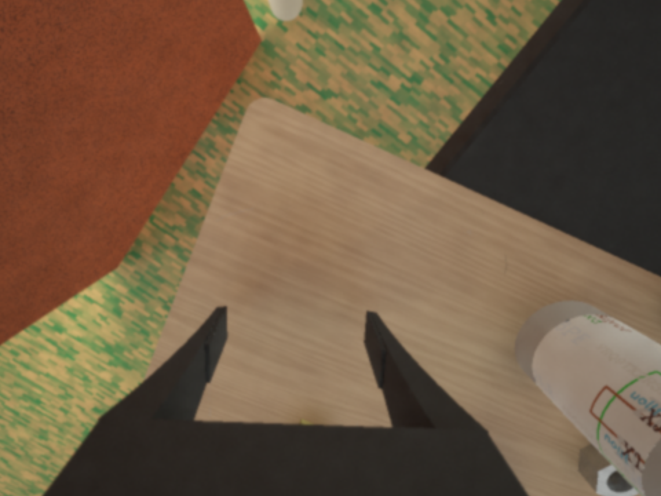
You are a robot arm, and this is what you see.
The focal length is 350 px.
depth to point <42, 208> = 49.4 cm
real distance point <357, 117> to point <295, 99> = 19.1 cm
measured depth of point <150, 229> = 108.5 cm
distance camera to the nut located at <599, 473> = 20.8 cm
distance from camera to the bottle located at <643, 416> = 13.2 cm
